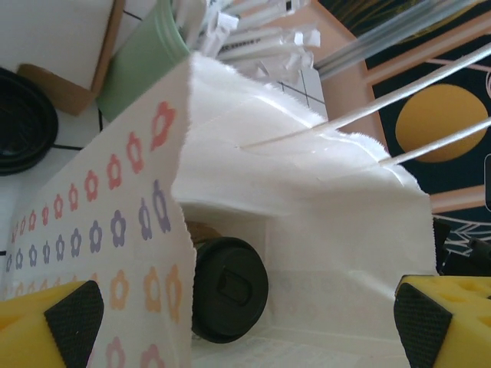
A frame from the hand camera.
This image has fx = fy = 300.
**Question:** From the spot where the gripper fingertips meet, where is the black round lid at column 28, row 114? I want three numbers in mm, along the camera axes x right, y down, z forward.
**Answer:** (-197, -99, 179)

